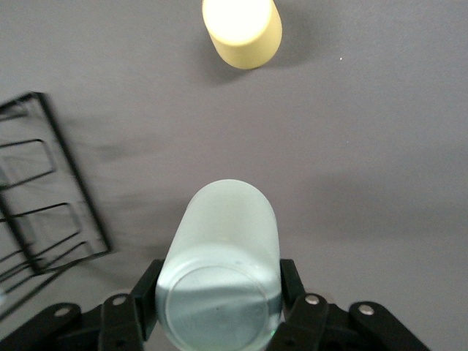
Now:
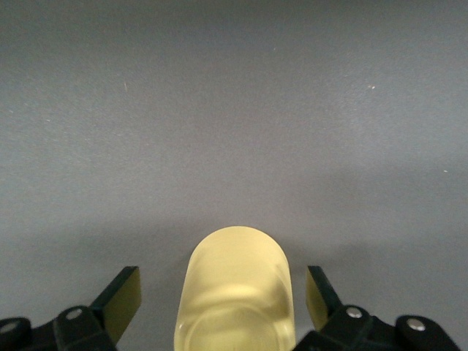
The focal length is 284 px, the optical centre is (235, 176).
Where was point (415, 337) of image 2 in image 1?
on the gripper
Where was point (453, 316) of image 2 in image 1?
[397, 53]
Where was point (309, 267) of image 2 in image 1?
on the gripper
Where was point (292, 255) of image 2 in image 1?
[282, 12]
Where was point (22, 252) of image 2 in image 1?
[104, 24]
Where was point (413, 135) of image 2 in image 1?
out of view
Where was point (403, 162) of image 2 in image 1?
out of view
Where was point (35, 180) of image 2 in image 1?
out of view
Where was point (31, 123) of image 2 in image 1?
out of view
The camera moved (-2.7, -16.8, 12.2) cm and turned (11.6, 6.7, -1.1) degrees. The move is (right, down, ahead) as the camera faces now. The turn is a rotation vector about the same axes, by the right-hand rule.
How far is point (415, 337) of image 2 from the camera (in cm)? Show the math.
Same point in image 1: it moves with the camera, so can't triangulate
Depth ≈ 8.9 cm
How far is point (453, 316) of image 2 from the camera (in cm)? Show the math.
Same point in image 1: (397, 53)
Lens distortion: small
Corrected for the turn = (397, 53) rotated by (-11.6, -6.7, 1.1) degrees = (349, 124)
Disparity in y = 124 - 316 = -192 px
Pixels from centre = 124 - 176 = -52 px
Depth = (focal length × move down - pixels from centre × move ahead) / disparity = (284 × (-16.8) - (-52) × 12.2) / (-192) = (-4771.2 - (-634.4)) / (-192) = -4136.8 / (-192) = 21.5 cm
